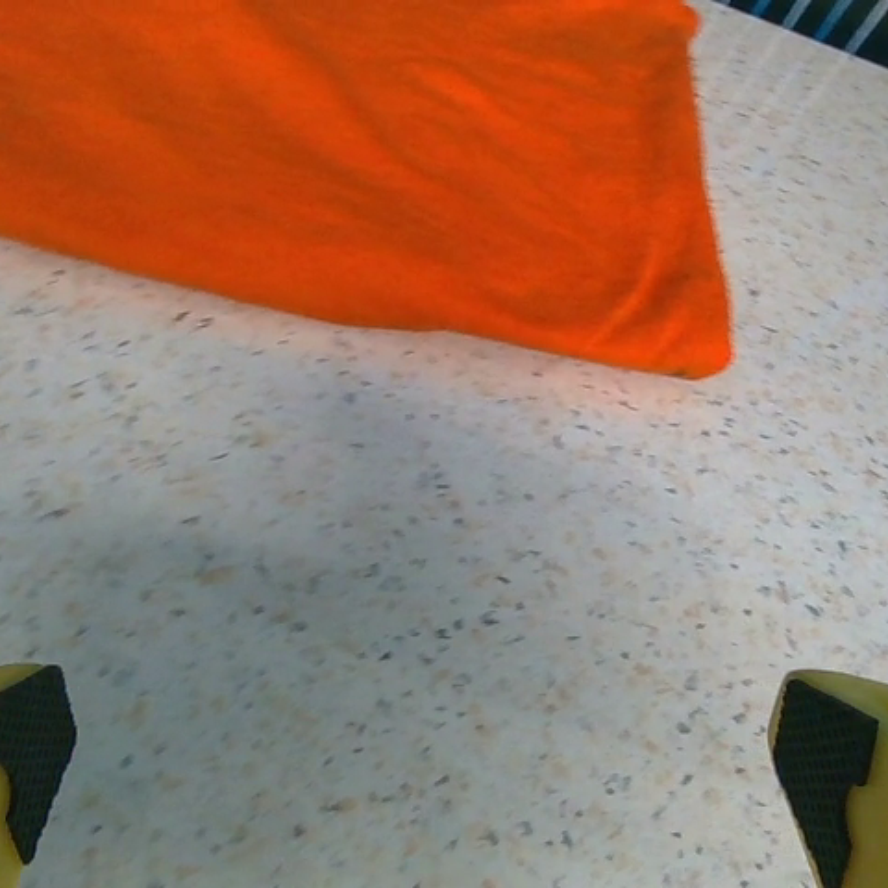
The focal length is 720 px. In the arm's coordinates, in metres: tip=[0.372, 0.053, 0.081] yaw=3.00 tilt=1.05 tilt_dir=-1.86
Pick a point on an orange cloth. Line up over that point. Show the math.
Orange cloth: pixel (476, 167)
Spot straight below the gripper: (337, 778)
Offset right in the picture ≈ 0.030 m
Offset up in the picture ≈ 0.176 m
Picture right, in the arm's axes = (cos(yaw), sin(yaw)) = (cos(3.00), sin(3.00)) = (-0.990, 0.141)
Picture up, in the arm's axes = (-sin(yaw), cos(yaw)) = (-0.141, -0.990)
Move = offset right × picture right + offset up × picture up = 0.030 × (-0.990, 0.141) + 0.176 × (-0.141, -0.990) = (-0.055, -0.170) m
Goal = tip + move = (0.372, 0.053) + (-0.055, -0.170) = (0.317, -0.117) m
Distance to move = √((-0.055)² + (-0.170)²) = 0.179 m
Lined up already (within 0.02 m)? 0.179 ≥ 0.02, so no
